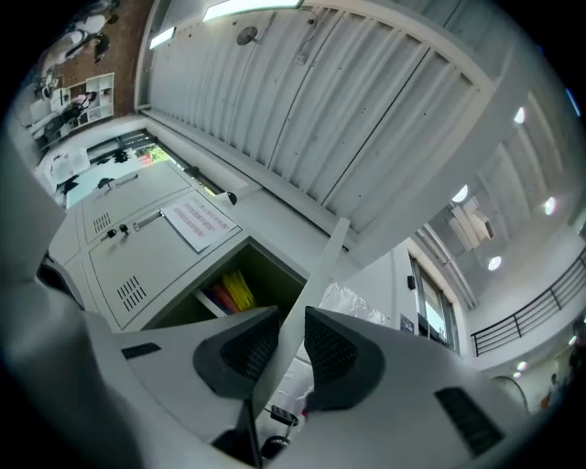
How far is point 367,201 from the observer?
1188mm

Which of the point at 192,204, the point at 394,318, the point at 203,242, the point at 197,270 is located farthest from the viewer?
the point at 394,318

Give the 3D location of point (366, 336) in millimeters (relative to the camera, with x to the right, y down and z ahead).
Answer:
(40, 53, 60)

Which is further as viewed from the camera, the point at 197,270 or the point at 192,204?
the point at 192,204

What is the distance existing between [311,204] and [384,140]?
874mm

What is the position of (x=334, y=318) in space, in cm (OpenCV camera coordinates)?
(3.0, 5.8, 8.9)

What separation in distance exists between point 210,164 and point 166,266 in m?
1.64

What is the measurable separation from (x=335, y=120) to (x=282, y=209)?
37.24 inches

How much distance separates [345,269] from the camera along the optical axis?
118.6 cm

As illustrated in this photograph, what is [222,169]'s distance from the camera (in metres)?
1.36

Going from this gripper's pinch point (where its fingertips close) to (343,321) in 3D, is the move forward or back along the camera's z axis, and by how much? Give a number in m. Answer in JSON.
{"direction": "back", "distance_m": 0.026}

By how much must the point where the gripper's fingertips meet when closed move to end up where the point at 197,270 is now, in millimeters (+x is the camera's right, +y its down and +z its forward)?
(-233, 30, 199)

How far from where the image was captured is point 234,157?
1384 millimetres

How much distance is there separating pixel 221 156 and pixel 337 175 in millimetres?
1362

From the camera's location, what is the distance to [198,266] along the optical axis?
12.31 inches

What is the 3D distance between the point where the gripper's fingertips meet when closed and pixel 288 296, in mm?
433

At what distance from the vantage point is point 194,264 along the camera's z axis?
311 mm

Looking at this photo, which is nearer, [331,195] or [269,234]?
[269,234]

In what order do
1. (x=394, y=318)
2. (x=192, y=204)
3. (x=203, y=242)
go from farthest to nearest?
(x=394, y=318), (x=192, y=204), (x=203, y=242)

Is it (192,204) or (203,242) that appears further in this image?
(192,204)

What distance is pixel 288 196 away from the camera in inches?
53.20

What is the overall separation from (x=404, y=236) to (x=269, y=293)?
1.10 metres

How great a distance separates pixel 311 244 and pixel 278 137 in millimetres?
1116

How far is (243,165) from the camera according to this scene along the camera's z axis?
4.520 ft

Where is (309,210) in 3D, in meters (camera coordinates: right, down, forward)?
(0.164, -0.271, 1.332)

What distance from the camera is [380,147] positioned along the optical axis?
89.7cm

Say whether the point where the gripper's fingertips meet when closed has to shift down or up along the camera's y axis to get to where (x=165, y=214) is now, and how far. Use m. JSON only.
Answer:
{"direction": "up", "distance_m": 0.126}
